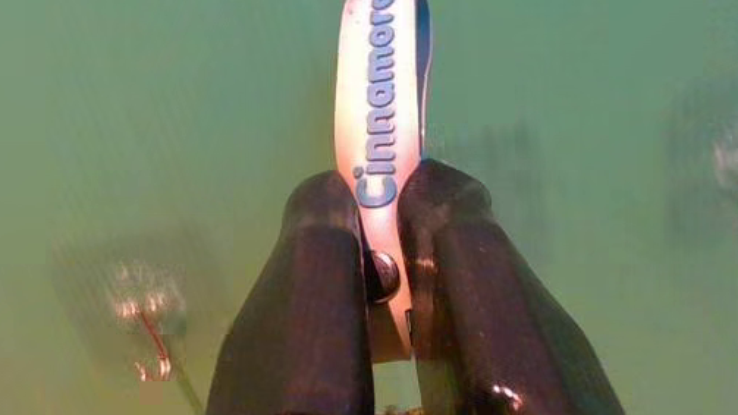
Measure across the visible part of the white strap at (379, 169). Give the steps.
Real span ≈ 1.2 cm
Opposite edges: (338, 167), (411, 172)
Span in the image = √((411 - 338)² + (172 - 167)²) = 73 px
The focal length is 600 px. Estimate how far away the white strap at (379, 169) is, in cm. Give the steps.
Depth = focal length · real span / span in the image = 600 · 1.2 / 73 = 9.9 cm
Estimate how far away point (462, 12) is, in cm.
14.5
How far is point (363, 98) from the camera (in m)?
0.104
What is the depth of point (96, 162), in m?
0.163
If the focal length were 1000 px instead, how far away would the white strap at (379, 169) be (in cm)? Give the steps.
Depth = focal length · real span / span in the image = 1000 · 1.2 / 73 = 16.4 cm
